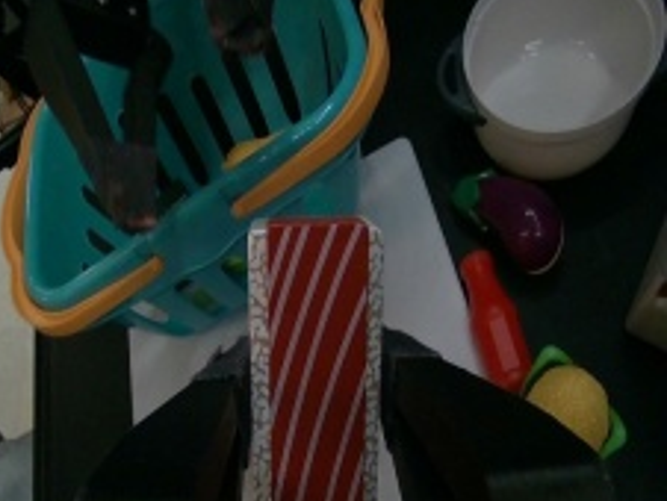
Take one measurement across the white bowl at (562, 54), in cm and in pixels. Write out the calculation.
True size ~ 11.7 cm
Edges: (470, 14), (639, 98)
Size in the image = sqrt((639 - 470)**2 + (98 - 14)**2) = 189 px
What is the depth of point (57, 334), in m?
0.29
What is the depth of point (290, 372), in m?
0.12
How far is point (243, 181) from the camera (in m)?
0.25
